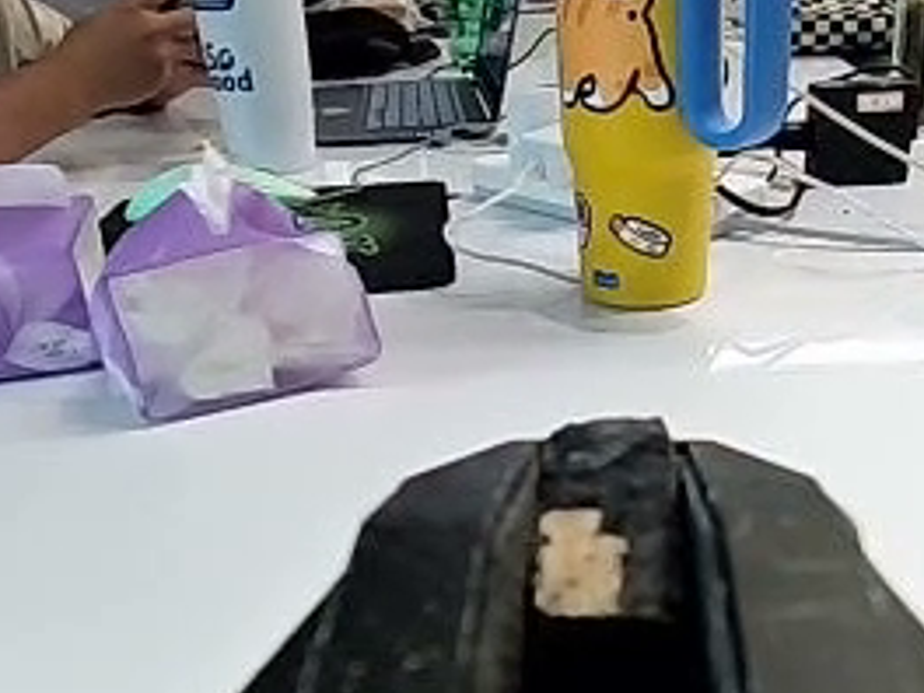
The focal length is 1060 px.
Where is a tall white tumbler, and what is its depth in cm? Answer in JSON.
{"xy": [246, 1], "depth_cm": 79.1}
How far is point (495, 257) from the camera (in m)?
0.54
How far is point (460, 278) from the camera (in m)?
0.51
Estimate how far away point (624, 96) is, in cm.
42.5
